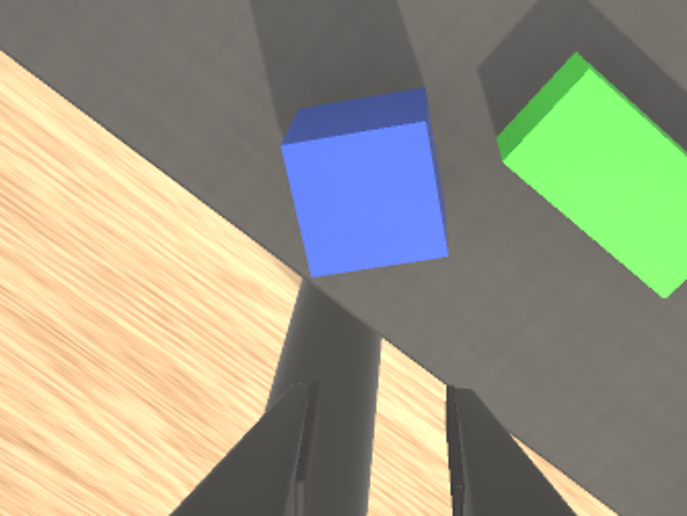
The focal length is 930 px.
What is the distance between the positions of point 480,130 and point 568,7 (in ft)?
0.15

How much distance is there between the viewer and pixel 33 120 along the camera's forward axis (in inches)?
37.75

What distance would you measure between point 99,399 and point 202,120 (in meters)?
0.85

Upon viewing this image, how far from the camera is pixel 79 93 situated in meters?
0.30

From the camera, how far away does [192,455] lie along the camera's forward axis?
3.638 feet

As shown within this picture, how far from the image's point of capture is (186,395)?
3.531 feet

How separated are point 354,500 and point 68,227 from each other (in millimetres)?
525

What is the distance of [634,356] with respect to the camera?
1.061 feet

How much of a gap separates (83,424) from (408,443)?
15.05 inches

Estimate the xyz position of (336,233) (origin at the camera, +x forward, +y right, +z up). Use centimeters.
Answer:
(27.0, -0.2, 0.7)

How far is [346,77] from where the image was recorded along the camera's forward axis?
0.29 meters

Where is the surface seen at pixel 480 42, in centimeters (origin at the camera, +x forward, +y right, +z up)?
(28.5, 4.2, 6.6)

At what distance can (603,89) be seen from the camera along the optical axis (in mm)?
262

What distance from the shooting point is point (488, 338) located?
325 millimetres
